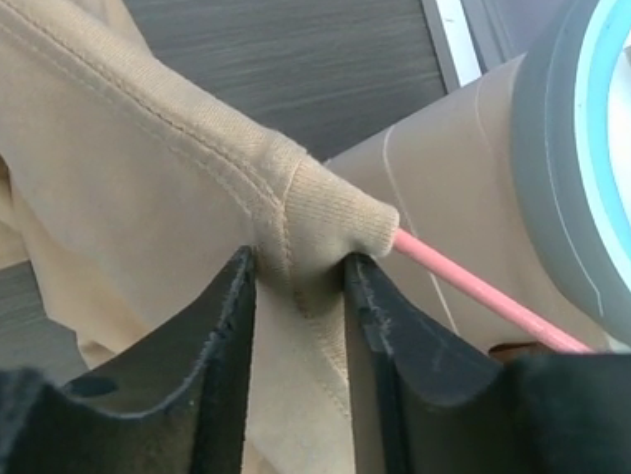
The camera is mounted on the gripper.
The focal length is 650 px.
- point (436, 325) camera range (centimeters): 10
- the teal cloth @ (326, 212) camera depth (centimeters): Not in this picture.
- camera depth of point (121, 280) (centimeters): 20
